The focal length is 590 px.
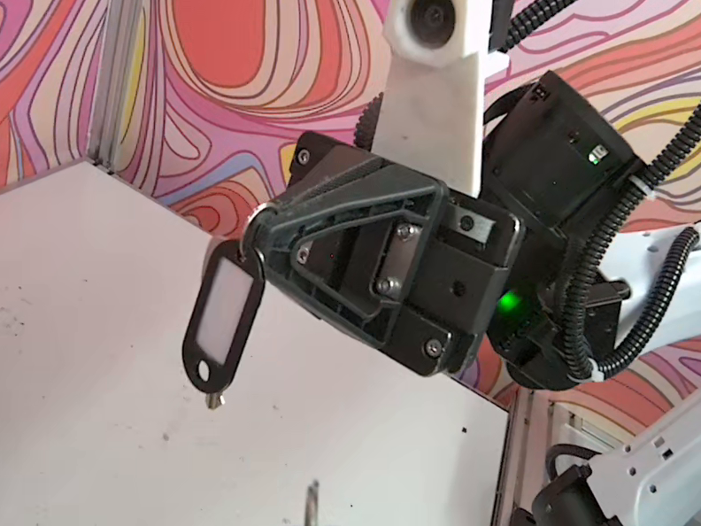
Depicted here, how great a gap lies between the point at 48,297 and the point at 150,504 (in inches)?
10.54

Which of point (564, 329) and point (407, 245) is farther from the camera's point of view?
point (564, 329)

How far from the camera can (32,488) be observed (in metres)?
0.49

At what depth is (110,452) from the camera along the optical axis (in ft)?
1.77

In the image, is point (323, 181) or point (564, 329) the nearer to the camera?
point (323, 181)

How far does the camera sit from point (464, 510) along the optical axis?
64.9 cm

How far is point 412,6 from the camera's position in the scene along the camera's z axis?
22.5cm

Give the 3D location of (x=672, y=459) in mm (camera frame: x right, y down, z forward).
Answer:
(245, 139, 485)

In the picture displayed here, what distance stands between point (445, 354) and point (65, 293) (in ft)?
1.86

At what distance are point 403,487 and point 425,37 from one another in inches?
20.07

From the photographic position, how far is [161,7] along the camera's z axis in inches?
32.63

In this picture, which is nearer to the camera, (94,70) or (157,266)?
(157,266)

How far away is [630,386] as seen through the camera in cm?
81.2

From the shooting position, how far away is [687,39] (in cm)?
63.4

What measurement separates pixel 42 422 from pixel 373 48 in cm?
54.4

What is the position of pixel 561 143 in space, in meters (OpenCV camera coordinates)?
(0.104, -0.057, 0.303)

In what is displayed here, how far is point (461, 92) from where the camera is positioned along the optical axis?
0.23m

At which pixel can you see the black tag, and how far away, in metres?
(222, 313), 0.193 metres
